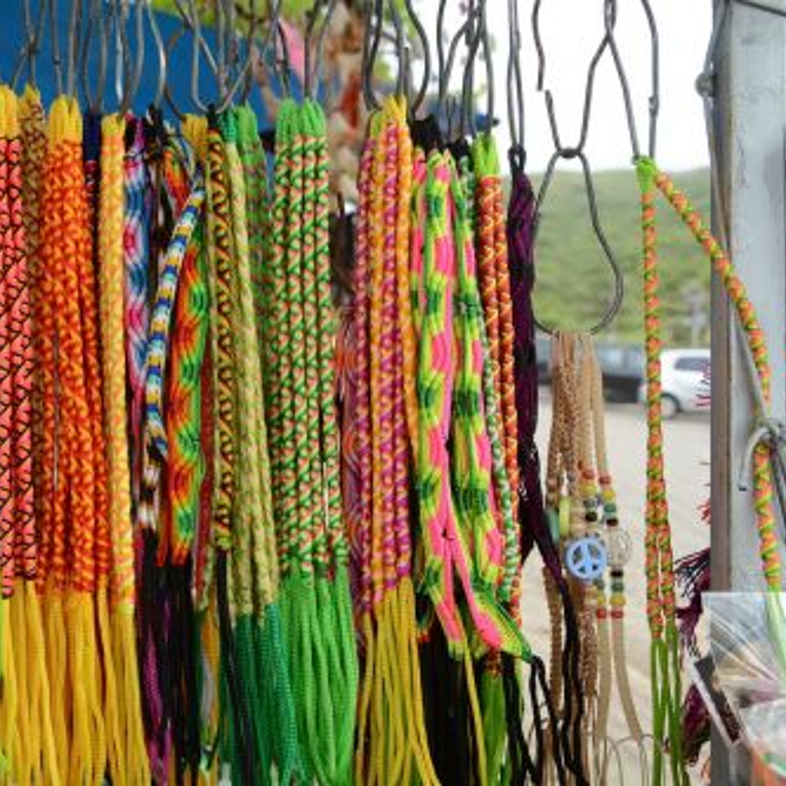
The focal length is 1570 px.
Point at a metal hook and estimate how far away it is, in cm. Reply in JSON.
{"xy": [595, 227], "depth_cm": 64.9}
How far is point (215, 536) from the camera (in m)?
0.65
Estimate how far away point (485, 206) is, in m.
0.65
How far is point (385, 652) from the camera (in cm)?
64.9
